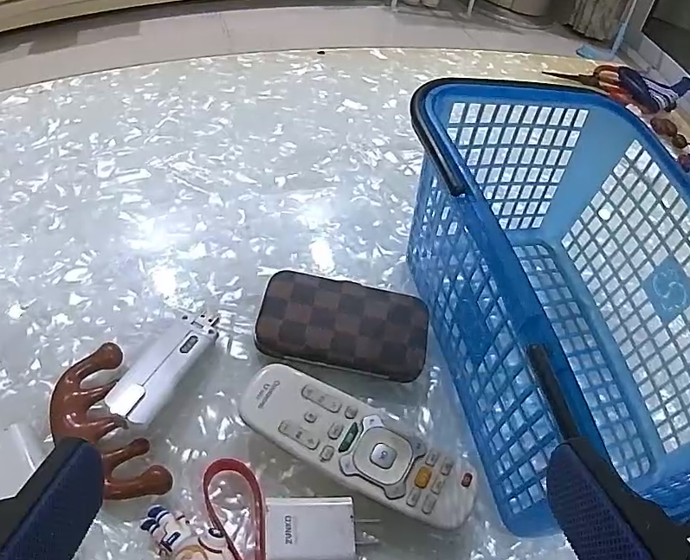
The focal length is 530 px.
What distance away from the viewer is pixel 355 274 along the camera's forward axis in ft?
1.276

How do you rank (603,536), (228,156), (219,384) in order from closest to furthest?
1. (603,536)
2. (219,384)
3. (228,156)

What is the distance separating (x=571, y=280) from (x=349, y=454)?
9.65 inches

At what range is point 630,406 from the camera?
13.71 inches

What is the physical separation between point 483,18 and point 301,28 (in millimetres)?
726

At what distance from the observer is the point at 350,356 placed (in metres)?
0.324

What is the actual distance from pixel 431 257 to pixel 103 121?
1.110 ft

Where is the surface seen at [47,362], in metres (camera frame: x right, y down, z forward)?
(-0.196, 0.054, 0.309)

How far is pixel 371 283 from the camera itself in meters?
0.388

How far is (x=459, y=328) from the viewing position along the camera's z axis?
12.23 inches

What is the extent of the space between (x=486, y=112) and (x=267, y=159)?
0.657 ft

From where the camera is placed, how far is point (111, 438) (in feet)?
0.940

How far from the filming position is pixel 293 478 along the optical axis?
0.966 ft

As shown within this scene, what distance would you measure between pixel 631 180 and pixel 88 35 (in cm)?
154.9

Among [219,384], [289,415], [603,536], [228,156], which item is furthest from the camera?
[228,156]

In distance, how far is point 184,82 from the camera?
0.504m

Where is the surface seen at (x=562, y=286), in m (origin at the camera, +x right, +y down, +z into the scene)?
(0.177, 0.004, 0.408)

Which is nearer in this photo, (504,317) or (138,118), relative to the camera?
(504,317)

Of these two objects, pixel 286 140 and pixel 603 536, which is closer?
pixel 603 536

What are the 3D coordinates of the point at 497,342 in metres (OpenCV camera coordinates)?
(0.076, 0.031, 0.256)

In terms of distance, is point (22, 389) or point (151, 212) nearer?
point (22, 389)

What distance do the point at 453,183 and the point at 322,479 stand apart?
18.2 centimetres

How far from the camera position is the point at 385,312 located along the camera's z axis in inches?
13.72
